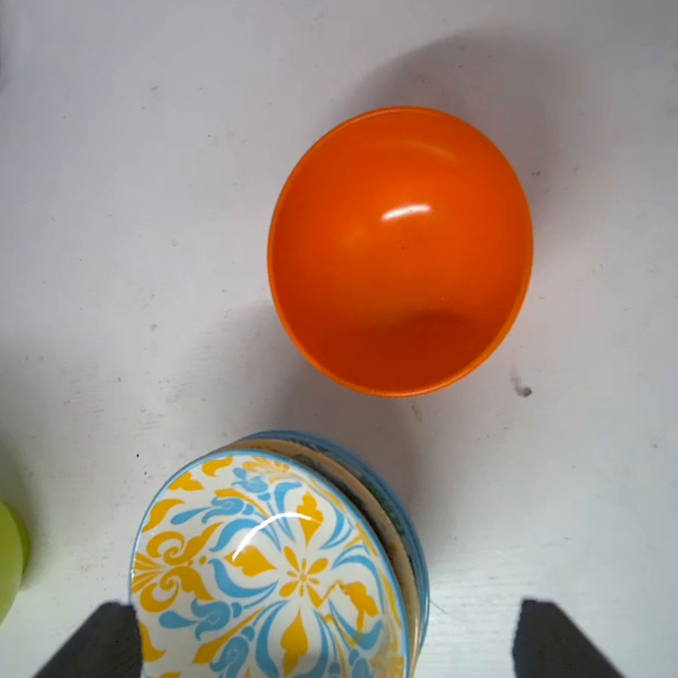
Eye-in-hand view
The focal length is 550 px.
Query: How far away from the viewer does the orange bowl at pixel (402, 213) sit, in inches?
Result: ~10.6 inches.
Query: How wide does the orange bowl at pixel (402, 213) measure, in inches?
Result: ~4.4 inches.
